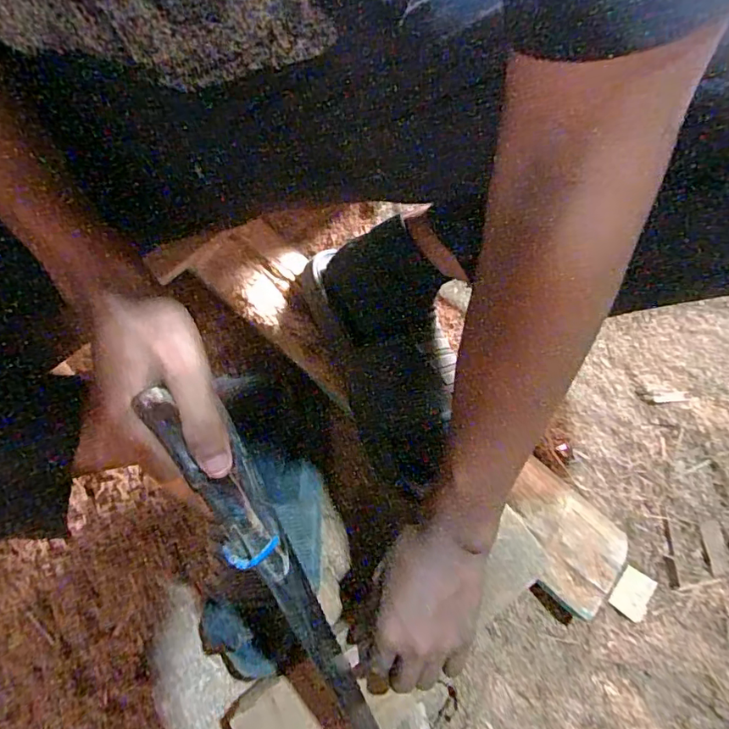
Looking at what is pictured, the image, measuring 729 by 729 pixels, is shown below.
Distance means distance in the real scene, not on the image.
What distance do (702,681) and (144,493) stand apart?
55.3cm

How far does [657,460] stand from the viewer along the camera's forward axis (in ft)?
1.691

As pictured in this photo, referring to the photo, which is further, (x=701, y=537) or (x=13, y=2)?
(x=701, y=537)

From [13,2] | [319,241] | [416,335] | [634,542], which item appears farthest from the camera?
[319,241]

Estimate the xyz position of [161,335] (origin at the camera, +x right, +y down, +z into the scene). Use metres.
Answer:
(-0.105, -0.015, 0.267)

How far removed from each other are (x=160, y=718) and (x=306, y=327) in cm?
38.2

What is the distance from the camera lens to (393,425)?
1.479 ft

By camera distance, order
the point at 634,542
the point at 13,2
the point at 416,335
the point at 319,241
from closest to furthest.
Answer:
1. the point at 13,2
2. the point at 416,335
3. the point at 634,542
4. the point at 319,241

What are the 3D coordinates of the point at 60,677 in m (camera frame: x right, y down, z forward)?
(-0.283, 0.292, 0.480)

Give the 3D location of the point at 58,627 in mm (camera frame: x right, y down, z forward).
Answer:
(-291, 251, 491)

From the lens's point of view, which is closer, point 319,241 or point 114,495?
point 114,495

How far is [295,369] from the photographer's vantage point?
496 mm

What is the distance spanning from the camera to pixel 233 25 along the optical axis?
228 millimetres

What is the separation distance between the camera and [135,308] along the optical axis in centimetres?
27.0

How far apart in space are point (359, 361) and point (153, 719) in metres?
0.375

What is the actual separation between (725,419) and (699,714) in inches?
10.79

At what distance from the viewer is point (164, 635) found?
1.602 feet

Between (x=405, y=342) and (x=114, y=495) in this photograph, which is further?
(x=114, y=495)

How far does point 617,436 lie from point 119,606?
0.522 meters

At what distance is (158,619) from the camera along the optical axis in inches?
19.38

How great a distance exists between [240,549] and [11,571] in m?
0.347

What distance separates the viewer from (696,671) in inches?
18.68

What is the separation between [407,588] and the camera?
1.124ft
